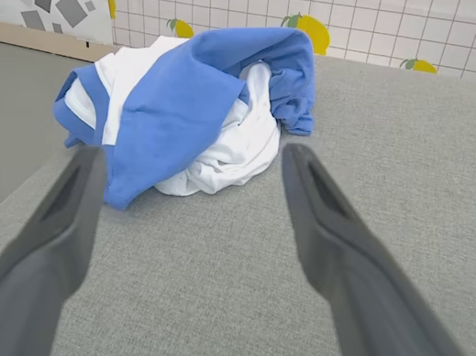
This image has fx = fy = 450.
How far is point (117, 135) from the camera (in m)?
0.321
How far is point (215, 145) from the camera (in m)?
0.336
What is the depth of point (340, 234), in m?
0.081
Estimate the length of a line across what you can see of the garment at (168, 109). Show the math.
Physical size ≈ 19.8 cm
Edges: (85, 143), (311, 52)
Size in the image = √((311 - 85)² + (143 - 52)²) = 244 px
